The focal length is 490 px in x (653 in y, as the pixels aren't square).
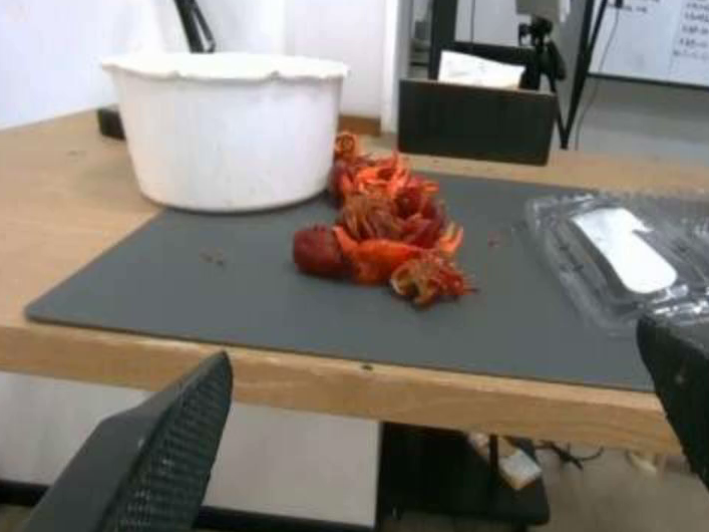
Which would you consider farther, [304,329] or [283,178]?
[283,178]

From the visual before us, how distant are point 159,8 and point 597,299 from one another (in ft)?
2.64

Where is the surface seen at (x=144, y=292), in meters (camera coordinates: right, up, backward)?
(-0.130, -0.013, -0.312)

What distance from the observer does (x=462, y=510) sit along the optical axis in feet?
3.75

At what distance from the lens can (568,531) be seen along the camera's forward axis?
1189 mm

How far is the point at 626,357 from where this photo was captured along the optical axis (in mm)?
271

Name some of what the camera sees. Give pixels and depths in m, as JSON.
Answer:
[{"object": "container", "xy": [703, 263], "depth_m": 0.324}]

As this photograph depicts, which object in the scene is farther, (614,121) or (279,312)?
(614,121)

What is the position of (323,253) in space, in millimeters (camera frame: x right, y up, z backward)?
(-21, 6, -333)

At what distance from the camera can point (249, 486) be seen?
114.2 centimetres

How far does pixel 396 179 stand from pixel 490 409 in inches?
9.88

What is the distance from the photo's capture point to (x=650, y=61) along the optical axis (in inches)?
91.79

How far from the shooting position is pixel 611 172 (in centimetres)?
70.3

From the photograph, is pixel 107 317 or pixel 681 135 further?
pixel 681 135

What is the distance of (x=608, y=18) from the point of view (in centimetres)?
231.2

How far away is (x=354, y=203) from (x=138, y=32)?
0.67 meters

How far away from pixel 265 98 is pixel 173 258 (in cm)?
12.3

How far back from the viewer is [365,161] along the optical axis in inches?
20.58
